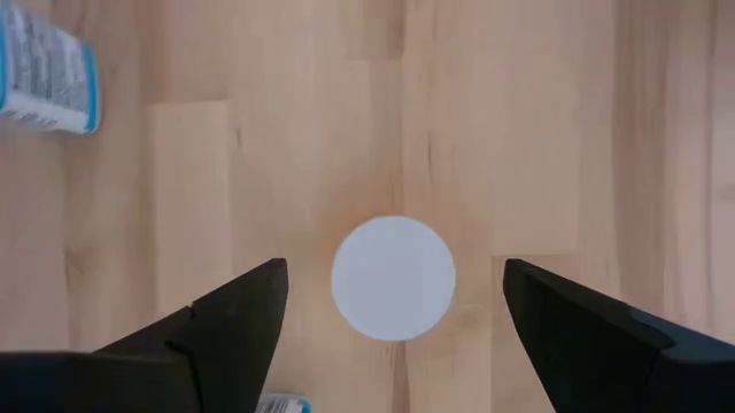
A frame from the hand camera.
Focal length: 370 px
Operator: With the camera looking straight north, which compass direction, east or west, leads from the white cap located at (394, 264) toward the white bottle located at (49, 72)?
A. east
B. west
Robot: B. west
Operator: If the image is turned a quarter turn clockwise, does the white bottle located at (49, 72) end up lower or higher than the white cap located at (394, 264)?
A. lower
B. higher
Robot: B. higher
